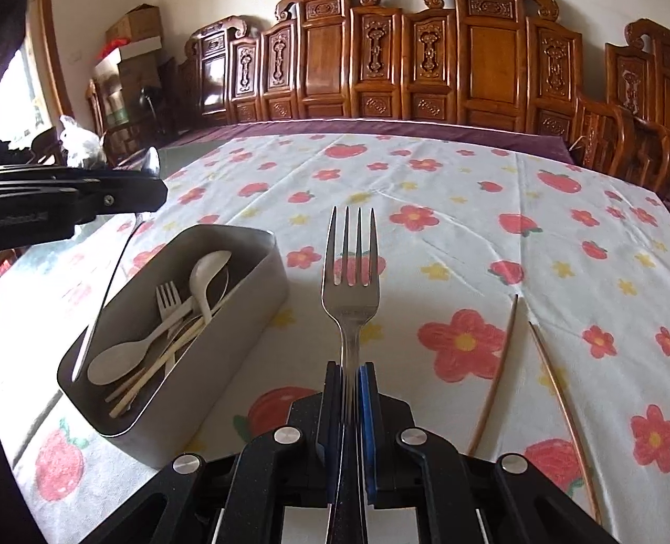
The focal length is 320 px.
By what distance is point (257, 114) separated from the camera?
1.48m

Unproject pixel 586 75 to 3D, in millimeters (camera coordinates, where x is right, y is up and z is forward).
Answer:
(904, 750, 747)

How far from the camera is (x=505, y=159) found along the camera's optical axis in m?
0.49

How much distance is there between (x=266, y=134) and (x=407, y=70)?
24.30 inches

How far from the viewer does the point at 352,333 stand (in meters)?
0.14

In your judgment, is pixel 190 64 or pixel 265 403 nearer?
pixel 265 403

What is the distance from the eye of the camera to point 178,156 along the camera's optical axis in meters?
0.79

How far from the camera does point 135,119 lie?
1520 mm

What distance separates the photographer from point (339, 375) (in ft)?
0.36

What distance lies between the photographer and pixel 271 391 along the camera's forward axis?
0.703ft

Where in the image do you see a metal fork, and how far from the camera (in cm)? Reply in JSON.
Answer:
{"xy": [349, 296], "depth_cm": 14.8}

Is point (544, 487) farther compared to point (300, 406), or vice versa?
point (300, 406)

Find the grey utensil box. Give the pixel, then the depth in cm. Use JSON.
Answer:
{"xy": [245, 306], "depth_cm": 23.1}

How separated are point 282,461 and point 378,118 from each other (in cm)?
134.9

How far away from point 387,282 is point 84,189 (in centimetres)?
24.3

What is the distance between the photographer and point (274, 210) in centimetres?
42.1

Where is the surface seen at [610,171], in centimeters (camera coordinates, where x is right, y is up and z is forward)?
(61.4, 24.2, 50.3)

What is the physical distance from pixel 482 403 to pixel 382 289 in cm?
13.2

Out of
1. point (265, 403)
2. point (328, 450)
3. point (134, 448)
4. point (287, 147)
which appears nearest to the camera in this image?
point (328, 450)

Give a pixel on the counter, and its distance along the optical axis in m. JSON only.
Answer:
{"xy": [509, 212], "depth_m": 0.354}
